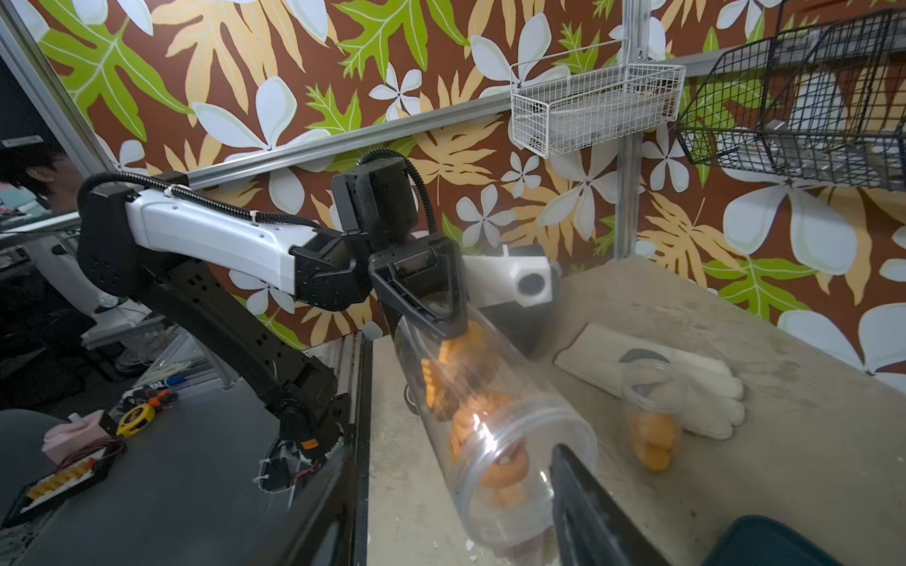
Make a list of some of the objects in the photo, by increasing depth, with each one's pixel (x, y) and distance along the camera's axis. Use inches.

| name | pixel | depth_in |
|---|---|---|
| orange snack | [658, 430] | 14.5 |
| orange snack | [655, 459] | 14.9 |
| white glove | [712, 407] | 16.9 |
| white wire basket | [572, 112] | 21.4 |
| yellow tape roll | [133, 421] | 25.7 |

